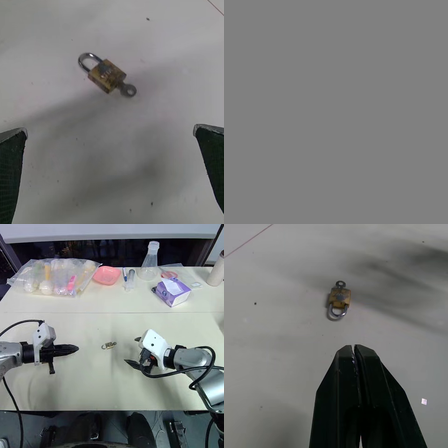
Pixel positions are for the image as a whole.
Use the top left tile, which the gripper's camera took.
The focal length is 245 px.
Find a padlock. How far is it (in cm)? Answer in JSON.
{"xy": [105, 74], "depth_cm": 19.8}
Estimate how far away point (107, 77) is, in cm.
19.8
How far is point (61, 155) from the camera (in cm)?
16.9
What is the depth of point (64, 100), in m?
0.194
